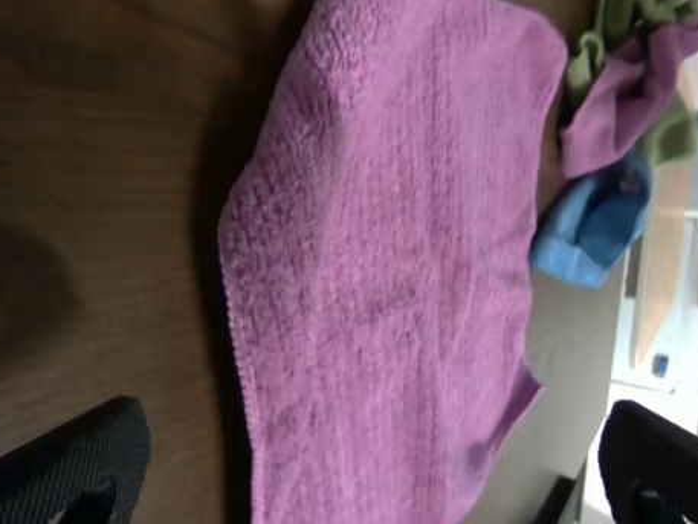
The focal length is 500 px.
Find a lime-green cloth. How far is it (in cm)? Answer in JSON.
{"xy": [646, 2], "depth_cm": 47.2}
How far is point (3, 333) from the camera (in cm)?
10.1
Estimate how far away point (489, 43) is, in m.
0.275
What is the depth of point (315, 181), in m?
0.153
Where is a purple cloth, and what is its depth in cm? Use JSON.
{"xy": [633, 90], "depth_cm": 46.0}
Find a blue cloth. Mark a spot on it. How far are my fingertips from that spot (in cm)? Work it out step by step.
Where the fingertips would meet: pixel (365, 424), depth ≈ 9.5 cm
Blue cloth: pixel (596, 223), depth ≈ 46.8 cm
Ahead = object depth - fingertip depth = 46.8 - 9.5 = 37.3 cm
Right of the fingertips ≈ 21.5 cm
Down from the fingertips ≈ -5.8 cm
Straight-line distance = √(ahead² + right² + down²) = √(37.3² + 21.5² + (-5.8)²) = 43.4 cm
